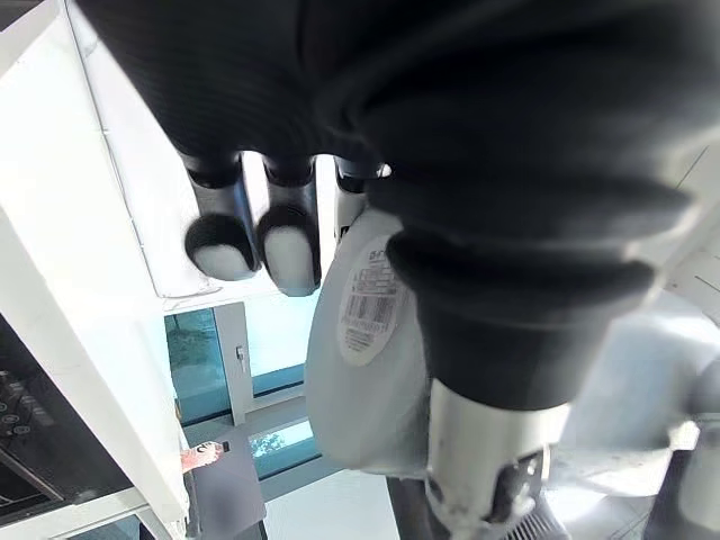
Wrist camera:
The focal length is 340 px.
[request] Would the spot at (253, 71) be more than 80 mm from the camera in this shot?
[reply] nope
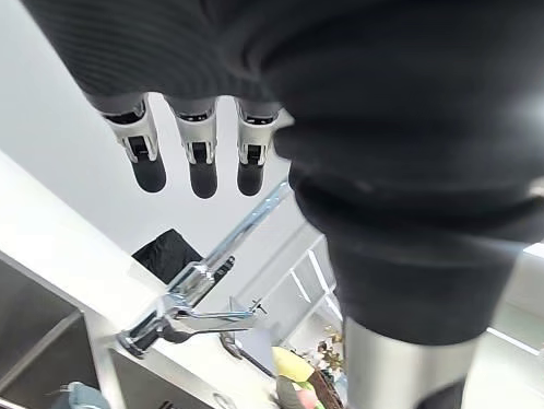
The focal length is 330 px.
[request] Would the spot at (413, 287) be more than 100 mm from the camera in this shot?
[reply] nope
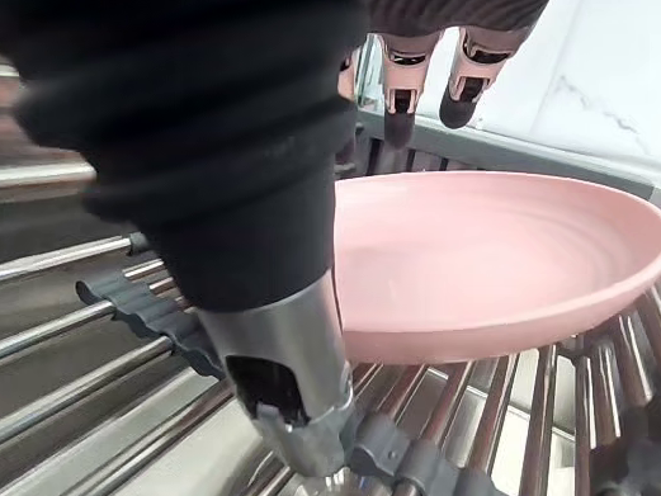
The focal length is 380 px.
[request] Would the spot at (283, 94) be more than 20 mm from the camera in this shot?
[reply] yep
